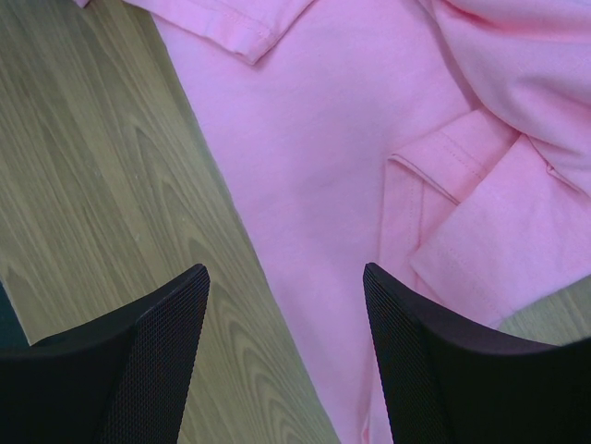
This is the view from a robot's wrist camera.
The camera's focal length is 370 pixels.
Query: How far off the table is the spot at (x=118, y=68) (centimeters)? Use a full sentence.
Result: Relative to the table, the height of the spot at (x=118, y=68) is 0 cm.
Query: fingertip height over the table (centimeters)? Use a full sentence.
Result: To bring its tips level with the table, the hand must descend 9 cm.
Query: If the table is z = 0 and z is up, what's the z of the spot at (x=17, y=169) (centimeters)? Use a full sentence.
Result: The spot at (x=17, y=169) is 0 cm above the table.
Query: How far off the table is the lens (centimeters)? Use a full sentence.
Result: The lens's height over the table is 23 cm.
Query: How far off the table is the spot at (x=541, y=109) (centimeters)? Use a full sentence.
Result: Measured up from the table, the spot at (x=541, y=109) is at 2 cm.
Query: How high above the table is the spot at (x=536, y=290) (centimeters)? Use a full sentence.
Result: The spot at (x=536, y=290) is 2 cm above the table.
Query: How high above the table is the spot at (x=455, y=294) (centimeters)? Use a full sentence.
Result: The spot at (x=455, y=294) is 2 cm above the table.
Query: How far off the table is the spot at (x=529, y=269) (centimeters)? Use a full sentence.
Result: The spot at (x=529, y=269) is 2 cm above the table.
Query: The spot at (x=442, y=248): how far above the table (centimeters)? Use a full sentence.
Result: Measured up from the table, the spot at (x=442, y=248) is at 2 cm.
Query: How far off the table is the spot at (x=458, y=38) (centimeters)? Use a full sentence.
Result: Relative to the table, the height of the spot at (x=458, y=38) is 2 cm.
